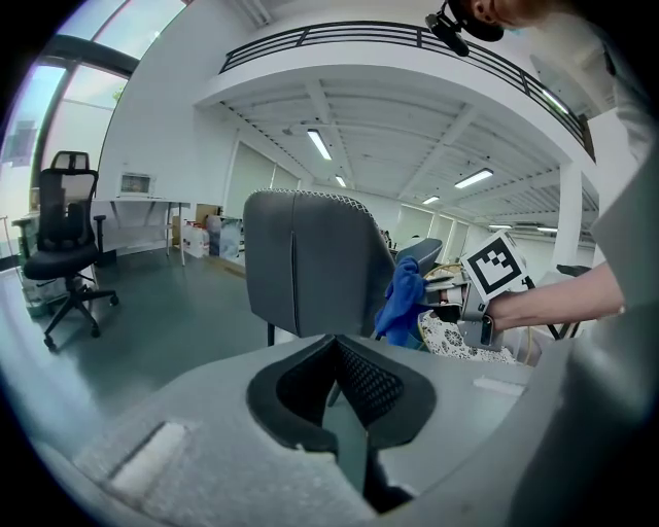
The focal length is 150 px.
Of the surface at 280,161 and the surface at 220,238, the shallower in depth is the surface at 220,238.
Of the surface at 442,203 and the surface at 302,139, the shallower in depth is the surface at 302,139.
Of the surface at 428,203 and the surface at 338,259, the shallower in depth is the surface at 338,259.
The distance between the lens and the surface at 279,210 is 0.28 m.
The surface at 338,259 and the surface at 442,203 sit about 5.95 m from each other.
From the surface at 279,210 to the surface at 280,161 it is 4.80 m.
